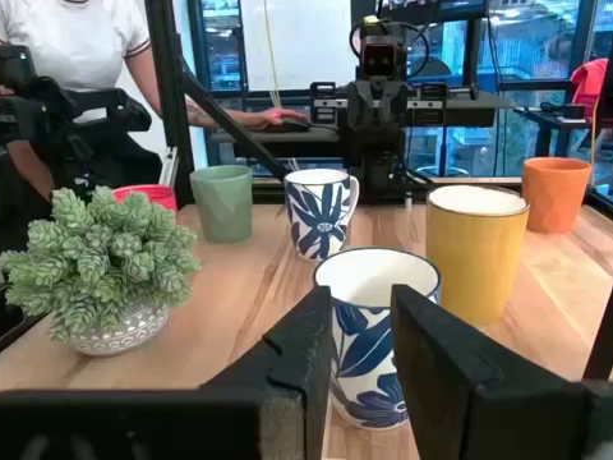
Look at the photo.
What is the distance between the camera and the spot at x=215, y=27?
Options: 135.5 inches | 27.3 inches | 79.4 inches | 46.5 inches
135.5 inches
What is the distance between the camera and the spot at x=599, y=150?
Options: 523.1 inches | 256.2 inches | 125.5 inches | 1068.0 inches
125.5 inches
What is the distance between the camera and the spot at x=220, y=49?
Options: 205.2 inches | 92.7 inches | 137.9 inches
137.9 inches
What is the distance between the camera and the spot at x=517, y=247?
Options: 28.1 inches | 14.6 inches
14.6 inches
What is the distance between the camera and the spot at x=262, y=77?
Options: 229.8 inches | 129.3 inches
129.3 inches
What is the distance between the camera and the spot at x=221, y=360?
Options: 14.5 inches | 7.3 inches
14.5 inches
